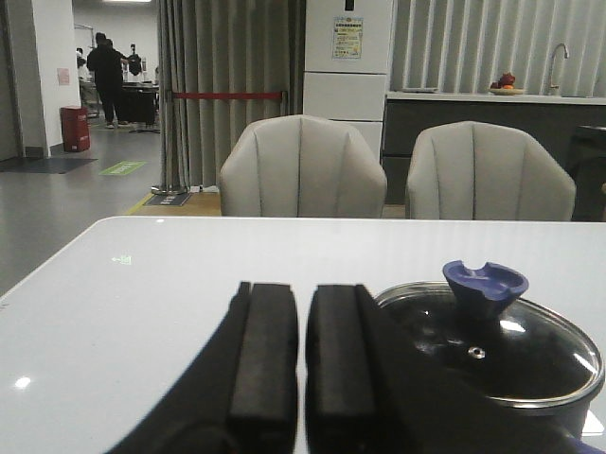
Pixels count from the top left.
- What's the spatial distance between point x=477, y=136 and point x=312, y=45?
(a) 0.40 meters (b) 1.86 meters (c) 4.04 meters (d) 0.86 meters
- (b) 1.86 meters
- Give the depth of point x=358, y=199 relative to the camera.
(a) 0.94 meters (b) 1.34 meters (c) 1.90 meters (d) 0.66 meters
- (b) 1.34 meters
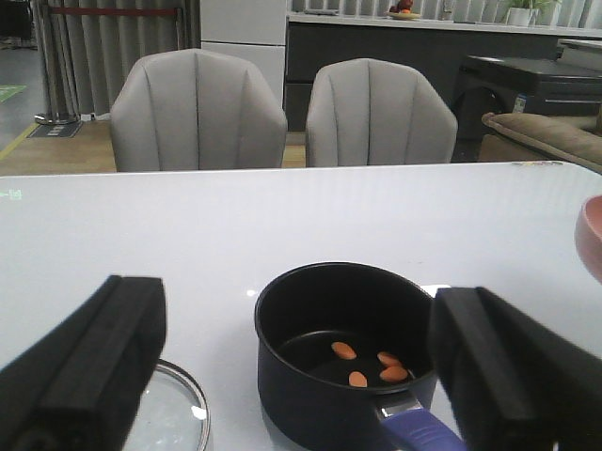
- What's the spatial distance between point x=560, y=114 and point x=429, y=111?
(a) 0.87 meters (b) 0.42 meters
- (a) 0.87 meters
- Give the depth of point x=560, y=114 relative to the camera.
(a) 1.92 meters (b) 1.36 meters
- (a) 1.92 meters
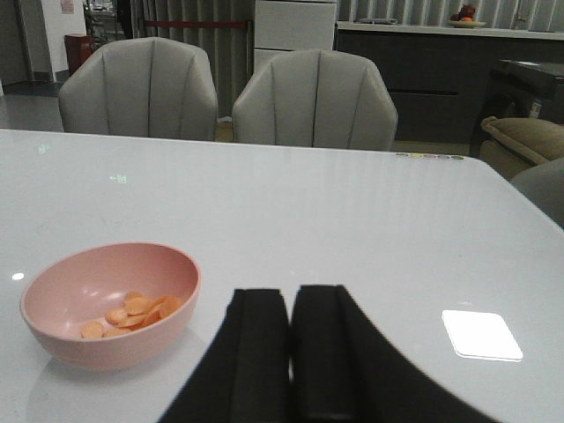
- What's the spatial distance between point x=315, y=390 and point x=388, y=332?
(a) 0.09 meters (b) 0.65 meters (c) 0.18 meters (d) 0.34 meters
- (d) 0.34 meters
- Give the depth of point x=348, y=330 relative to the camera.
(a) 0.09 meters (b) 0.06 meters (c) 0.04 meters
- (a) 0.09 meters
